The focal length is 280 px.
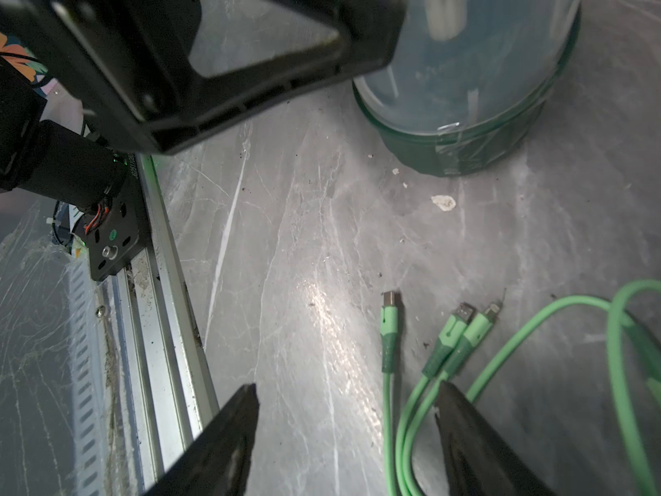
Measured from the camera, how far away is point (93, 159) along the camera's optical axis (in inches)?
10.83

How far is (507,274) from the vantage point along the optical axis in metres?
0.13

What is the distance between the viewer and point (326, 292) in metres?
0.17

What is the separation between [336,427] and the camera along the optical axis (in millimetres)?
153

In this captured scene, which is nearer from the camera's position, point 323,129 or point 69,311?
point 323,129

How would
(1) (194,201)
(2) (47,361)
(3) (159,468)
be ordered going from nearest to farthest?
(3) (159,468)
(1) (194,201)
(2) (47,361)

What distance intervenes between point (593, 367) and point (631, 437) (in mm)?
24

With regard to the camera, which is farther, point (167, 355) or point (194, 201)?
point (194, 201)

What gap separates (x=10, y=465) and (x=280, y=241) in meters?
0.33

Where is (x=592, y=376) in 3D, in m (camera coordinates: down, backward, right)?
(0.050, -0.113, 0.109)

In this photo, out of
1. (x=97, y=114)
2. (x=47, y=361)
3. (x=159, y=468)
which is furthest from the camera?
(x=47, y=361)

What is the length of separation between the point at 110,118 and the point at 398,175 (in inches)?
5.51

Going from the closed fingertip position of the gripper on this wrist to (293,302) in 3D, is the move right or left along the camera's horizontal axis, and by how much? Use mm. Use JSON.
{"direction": "left", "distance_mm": 27}

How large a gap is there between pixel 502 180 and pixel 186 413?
0.24 metres

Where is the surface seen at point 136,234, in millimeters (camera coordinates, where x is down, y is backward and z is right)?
(-12, -256, -176)

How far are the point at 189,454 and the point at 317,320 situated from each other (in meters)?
0.11

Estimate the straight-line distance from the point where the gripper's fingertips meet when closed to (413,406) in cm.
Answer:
6.1

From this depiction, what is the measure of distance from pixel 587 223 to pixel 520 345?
0.200 ft

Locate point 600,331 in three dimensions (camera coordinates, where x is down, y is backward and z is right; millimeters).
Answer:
(33, -115, 114)

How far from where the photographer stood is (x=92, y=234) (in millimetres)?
286

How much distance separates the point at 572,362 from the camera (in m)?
0.12

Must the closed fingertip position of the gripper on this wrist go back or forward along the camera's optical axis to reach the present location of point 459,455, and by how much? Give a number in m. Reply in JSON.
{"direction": "back", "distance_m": 0.018}

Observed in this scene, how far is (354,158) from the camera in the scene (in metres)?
0.19

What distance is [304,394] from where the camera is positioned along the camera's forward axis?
16.5 centimetres

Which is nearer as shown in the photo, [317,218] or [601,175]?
[601,175]

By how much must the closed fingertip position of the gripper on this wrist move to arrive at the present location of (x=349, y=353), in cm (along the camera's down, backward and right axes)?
(0.7, -6.3, 0.8)

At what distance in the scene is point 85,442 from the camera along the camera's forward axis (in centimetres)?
23.3
